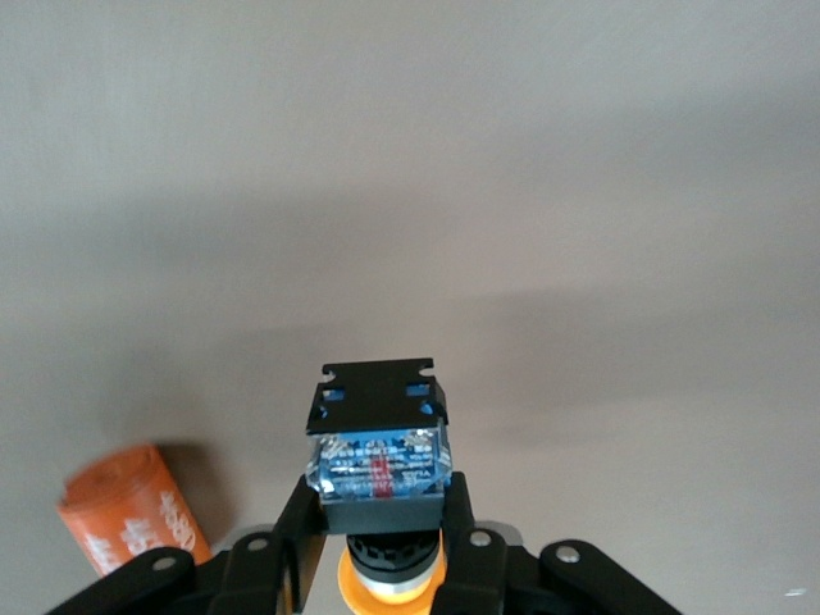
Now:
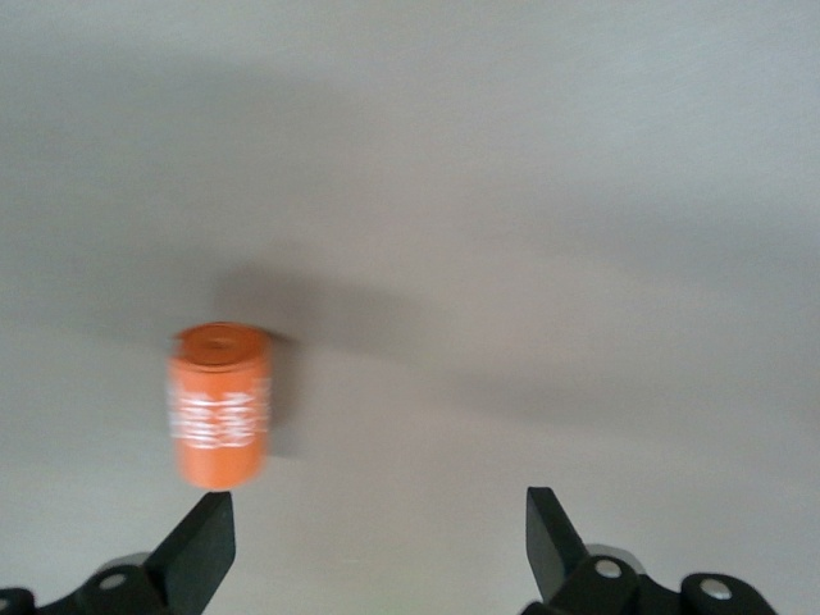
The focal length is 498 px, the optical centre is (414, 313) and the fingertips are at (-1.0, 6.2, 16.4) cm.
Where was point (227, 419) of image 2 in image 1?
[133, 548]
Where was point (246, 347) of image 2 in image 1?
[133, 469]
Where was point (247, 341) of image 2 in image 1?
[133, 463]
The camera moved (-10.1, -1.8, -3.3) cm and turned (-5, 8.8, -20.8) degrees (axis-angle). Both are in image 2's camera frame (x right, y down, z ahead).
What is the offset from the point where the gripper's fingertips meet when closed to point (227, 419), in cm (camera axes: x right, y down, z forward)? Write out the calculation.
In image 1: (133, 548)
Lens distortion: small
Without the rotation = (133, 548) rotated by (5, -8.8, 20.8) degrees = (-33, 384)
Shift in x = -33 - 227 = -260 px
Pixels from centre = -33 - 414 = -447 px
Depth = (focal length * move right - pixels from centre * move ahead) / shift = (498 * (-10.1) - (-447) * (-3.3)) / (-260) = (-5029.8 - 1475.1) / (-260) = -6504.9 / (-260) = 25.0 cm
Right of the camera = (x - centre x) * depth / focal length = (227 - 414) * 25.0 / 498 = -9.4 cm
Down from the camera = (y - centre y) * depth / focal length = (419 - 313) * 25.0 / 498 = 5.3 cm
Offset = (right, down, depth) - fingertips = (-9.4, 5.3, 25.0) - (-1.0, 6.2, 16.4) = (-8.4, -0.9, 8.6) cm
Between the fingers? no
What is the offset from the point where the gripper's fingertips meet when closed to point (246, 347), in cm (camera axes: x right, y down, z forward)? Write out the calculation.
In image 1: (133, 469)
Lens distortion: small
Without the rotation = (133, 469) rotated by (5, -8.8, 20.8) degrees = (-6, 304)
Shift in x = -6 - 246 = -252 px
Pixels from centre = -6 - 414 = -420 px
Depth = (focal length * move right - pixels from centre * move ahead) / shift = (498 * (-10.1) - (-420) * (-3.3)) / (-252) = (-5029.8 - 1386) / (-252) = -6415.8 / (-252) = 25.5 cm
Right of the camera = (x - centre x) * depth / focal length = (246 - 414) * 25.5 / 498 = -8.6 cm
Down from the camera = (y - centre y) * depth / focal length = (347 - 313) * 25.5 / 498 = 1.7 cm
Offset = (right, down, depth) - fingertips = (-8.6, 1.7, 25.5) - (-1.0, 6.2, 16.4) = (-7.6, -4.5, 9.1) cm
Between the fingers? no
